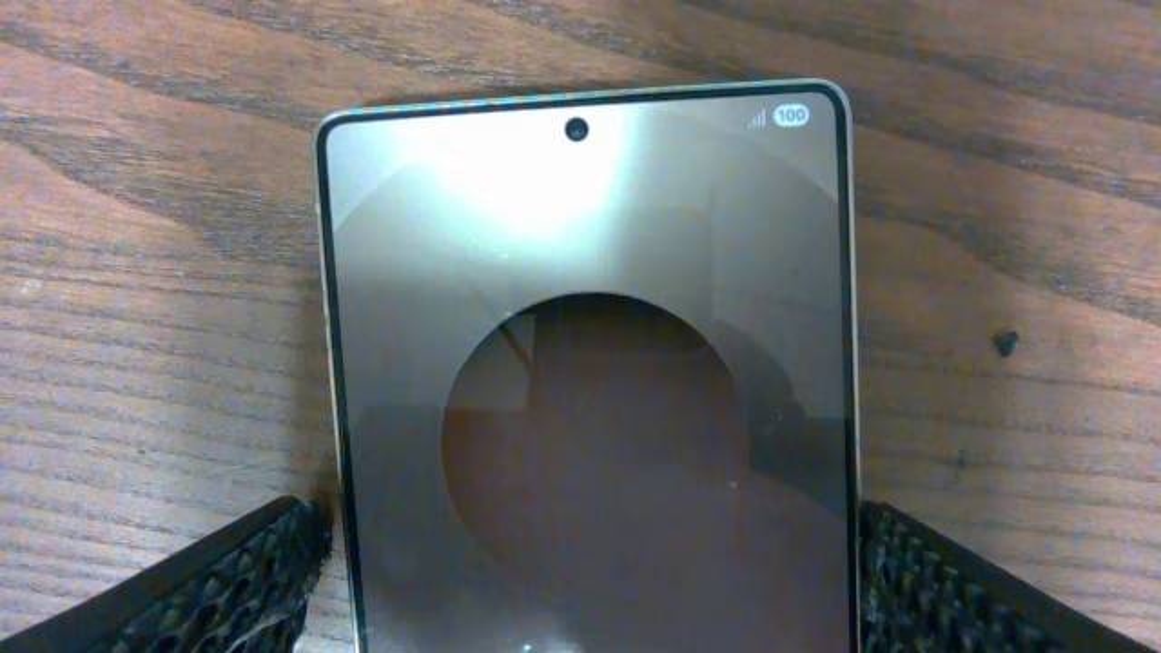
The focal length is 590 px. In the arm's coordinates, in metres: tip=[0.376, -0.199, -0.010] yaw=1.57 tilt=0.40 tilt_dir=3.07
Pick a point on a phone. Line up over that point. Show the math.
Phone: pixel (590, 242)
Going straight down, the gripper lands at: (579, 535)
Error right in the picture ≈ 0.001 m
Error up in the picture ≈ 0.046 m
Picture right, in the arm's axes = (cos(yaw), sin(yaw)) = (cos(1.57), sin(1.57)) = (0.001, 1.000)
Picture up, in the arm's axes = (-sin(yaw), cos(yaw)) = (-1.000, 0.001)
Move = error right × picture right + error up × picture up = 0.001 × (0.001, 1.000) + 0.046 × (-1.000, 0.001) = (-0.046, 0.001) m
New position = tip + move = (0.376, -0.199) + (-0.046, 0.001) = (0.330, -0.198) m
Length of the move = √((-0.046)² + 0.001²) = 0.046 m
Lined up before the move (within 0.02 m)? 0.046 ≥ 0.02, so no
